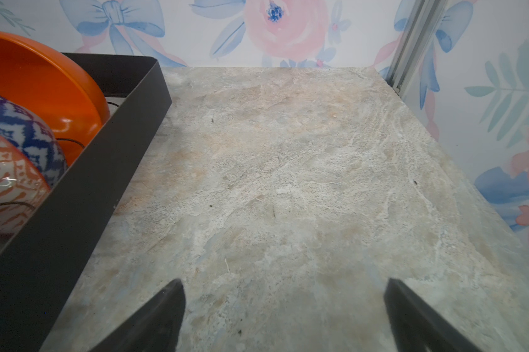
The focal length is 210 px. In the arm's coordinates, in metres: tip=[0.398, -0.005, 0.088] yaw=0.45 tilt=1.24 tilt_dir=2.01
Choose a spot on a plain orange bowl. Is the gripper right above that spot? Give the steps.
Plain orange bowl: pixel (45, 82)
Going straight down, the gripper lands at: (277, 326)
Error right in the image ≈ -0.221 m
Error up in the image ≈ 0.162 m
Image right, in the arm's axes = (cos(yaw), sin(yaw)) = (cos(0.45), sin(0.45)) = (0.900, 0.435)
Image up, in the arm's axes = (-sin(yaw), cos(yaw)) = (-0.435, 0.900)
Move = error right * image right + error up * image up = -0.221 * (0.900, 0.435) + 0.162 * (-0.435, 0.900) = (-0.269, 0.050) m
Goal = tip + move = (0.398, -0.005) + (-0.269, 0.050) = (0.129, 0.045) m
Distance to move = sqrt((-0.269)^2 + 0.050^2) = 0.274 m
Lined up (within 0.02 m)? 0.274 >= 0.02, so no
